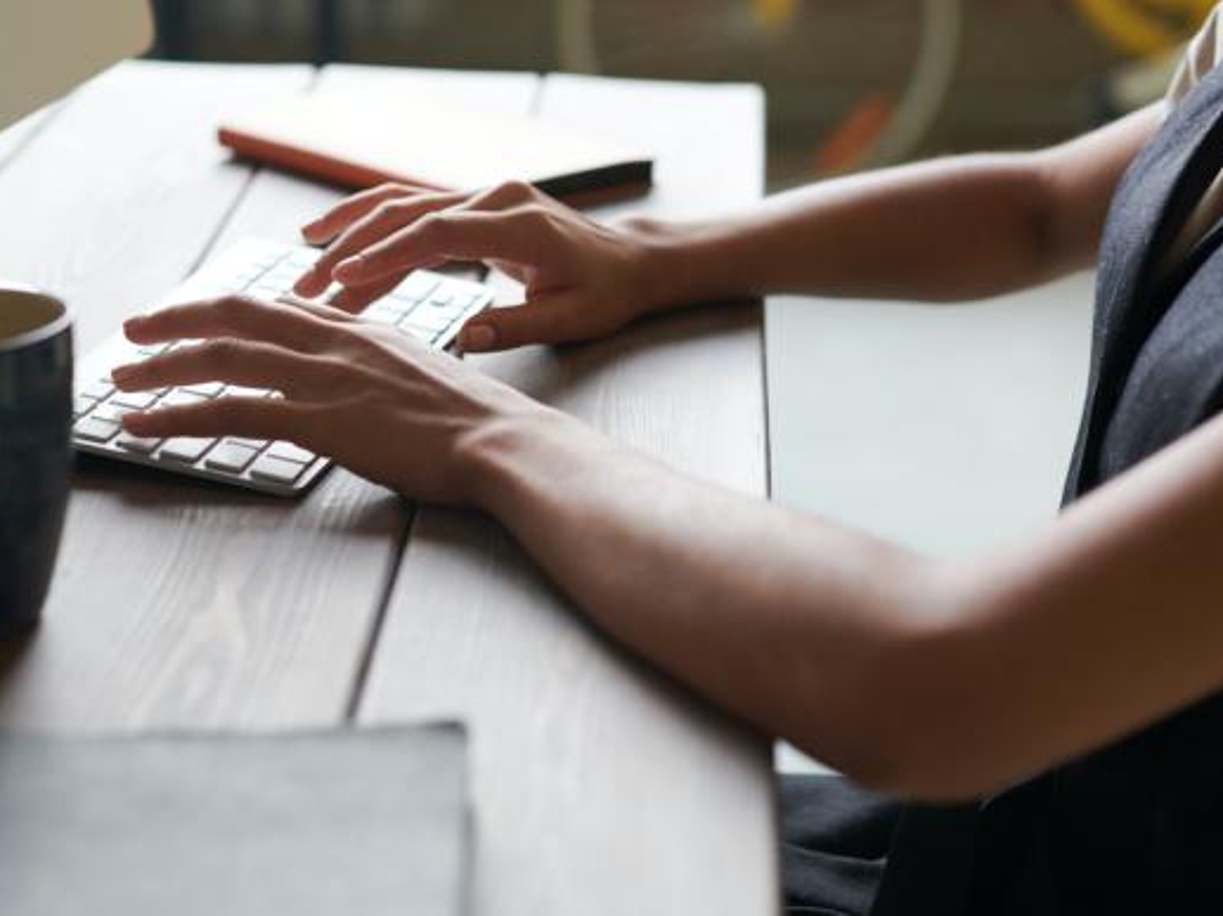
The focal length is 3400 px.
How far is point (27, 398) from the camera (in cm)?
110.9
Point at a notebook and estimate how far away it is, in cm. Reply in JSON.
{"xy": [434, 147], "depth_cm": 161.1}
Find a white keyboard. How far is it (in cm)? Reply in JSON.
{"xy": [233, 453], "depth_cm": 125.8}
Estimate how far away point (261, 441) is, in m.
1.266
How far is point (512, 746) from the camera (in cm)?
108.8
